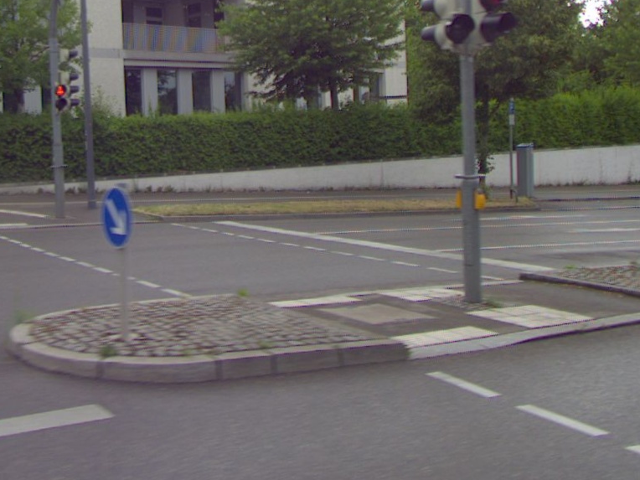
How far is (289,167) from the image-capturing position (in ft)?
91.9

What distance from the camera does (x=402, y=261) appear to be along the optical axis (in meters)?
11.1

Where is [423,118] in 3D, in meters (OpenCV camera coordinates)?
(3.70, -4.37, 31.79)

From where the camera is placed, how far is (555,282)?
30.2 ft

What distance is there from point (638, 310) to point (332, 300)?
268 centimetres

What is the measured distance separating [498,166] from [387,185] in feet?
26.2

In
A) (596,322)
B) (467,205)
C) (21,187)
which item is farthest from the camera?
(21,187)

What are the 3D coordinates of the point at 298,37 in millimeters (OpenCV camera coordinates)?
(-769, -7001, 29684)

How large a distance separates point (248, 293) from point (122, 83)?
1298 inches

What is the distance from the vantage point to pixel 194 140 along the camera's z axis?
85.7 feet

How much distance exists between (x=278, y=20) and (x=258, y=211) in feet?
39.4

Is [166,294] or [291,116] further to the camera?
[291,116]

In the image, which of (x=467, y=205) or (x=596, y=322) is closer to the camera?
(x=596, y=322)

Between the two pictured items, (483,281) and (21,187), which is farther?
(21,187)

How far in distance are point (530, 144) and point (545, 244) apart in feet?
73.1

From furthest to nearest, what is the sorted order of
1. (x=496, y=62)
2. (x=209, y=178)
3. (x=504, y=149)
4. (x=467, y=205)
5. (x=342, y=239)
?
(x=504, y=149)
(x=209, y=178)
(x=496, y=62)
(x=342, y=239)
(x=467, y=205)

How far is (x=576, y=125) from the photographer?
121 feet

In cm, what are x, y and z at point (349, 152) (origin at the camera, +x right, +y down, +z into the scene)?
(97, -297, 2946)

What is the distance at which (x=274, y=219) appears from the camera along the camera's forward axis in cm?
1704

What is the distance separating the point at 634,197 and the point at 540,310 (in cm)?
2128

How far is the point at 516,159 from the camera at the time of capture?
92.8 feet

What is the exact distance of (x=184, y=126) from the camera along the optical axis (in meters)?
25.7

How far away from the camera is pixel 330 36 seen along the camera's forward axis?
92.0 feet
